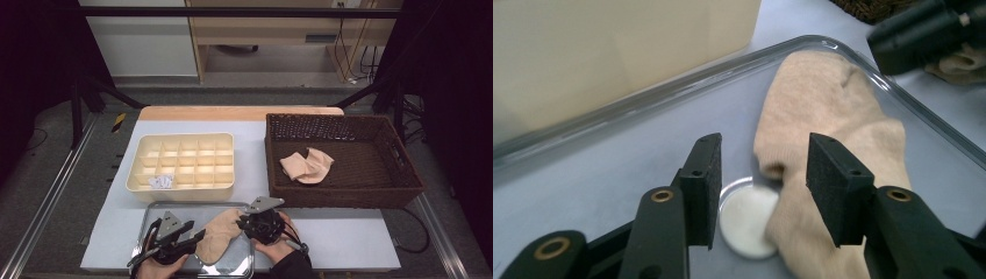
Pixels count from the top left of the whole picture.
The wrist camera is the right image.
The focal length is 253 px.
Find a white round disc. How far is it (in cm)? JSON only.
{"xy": [749, 218], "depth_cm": 12.5}
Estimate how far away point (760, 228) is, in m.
0.12
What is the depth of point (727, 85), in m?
0.18
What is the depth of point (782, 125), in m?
0.15
